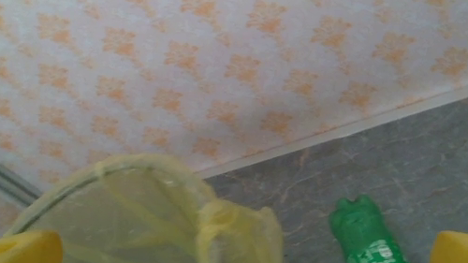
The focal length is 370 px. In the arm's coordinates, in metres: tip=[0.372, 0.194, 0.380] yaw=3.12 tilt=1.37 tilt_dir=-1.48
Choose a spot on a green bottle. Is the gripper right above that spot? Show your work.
Green bottle: at (375, 259)
Going straight down, the gripper lands: below the image
Offset right in the image ≈ -0.017 m
Offset up in the image ≈ 0.145 m
Image right, in the arm's axes = (cos(yaw), sin(yaw)) = (cos(3.12), sin(3.12)) = (-1.000, 0.022)
Image up, in the arm's axes = (-sin(yaw), cos(yaw)) = (-0.022, -1.000)
Move = offset right × image right + offset up × image up = -0.017 × (-1.000, 0.022) + 0.145 × (-0.022, -1.000) = (0.014, -0.145) m
Goal = tip + move = (0.372, 0.194) + (0.014, -0.145) = (0.386, 0.049) m
Length of the move = √(0.014² + (-0.145)²) = 0.146 m
Lined up (within 0.02 m)? 0.146 ≥ 0.02, so no
